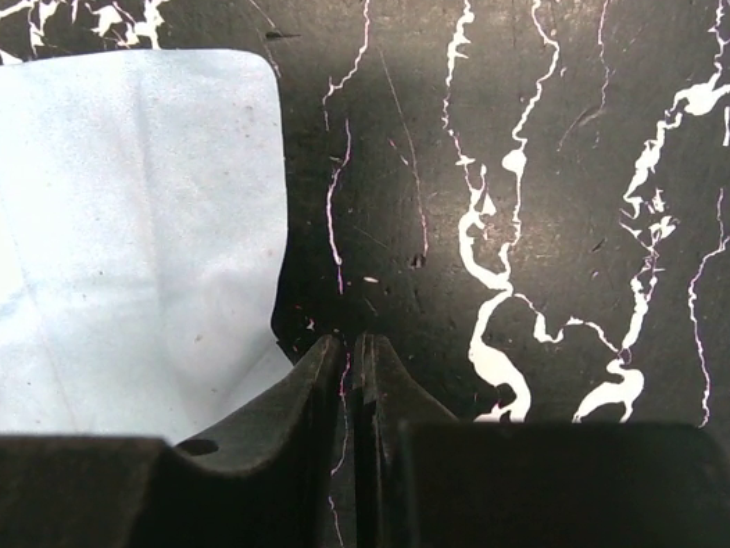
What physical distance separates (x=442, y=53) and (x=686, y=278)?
10.8 cm

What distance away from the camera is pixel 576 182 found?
0.166 meters

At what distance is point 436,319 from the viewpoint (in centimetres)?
18.2

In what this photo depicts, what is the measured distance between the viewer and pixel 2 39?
15.3cm

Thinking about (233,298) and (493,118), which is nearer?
(493,118)

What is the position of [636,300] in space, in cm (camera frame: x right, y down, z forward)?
(9.0, 0.9, 17.9)

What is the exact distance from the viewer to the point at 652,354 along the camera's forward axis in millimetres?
186

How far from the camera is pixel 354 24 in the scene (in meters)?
0.151

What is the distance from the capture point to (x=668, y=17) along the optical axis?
0.492 ft

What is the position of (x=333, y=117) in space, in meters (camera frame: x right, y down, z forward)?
(-0.009, -0.046, 0.160)

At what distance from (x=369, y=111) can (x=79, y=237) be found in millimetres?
99

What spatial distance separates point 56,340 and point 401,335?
11.7cm

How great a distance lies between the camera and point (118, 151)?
0.164 meters

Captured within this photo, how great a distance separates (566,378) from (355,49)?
129 millimetres

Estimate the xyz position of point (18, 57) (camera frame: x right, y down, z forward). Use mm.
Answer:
(-97, -61, 155)

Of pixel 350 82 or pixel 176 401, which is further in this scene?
pixel 176 401

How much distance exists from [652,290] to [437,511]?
0.545ft

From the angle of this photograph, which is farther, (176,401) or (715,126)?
(176,401)

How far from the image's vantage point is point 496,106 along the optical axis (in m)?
0.158

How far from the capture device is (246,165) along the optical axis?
16.5 cm

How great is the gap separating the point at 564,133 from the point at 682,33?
41mm
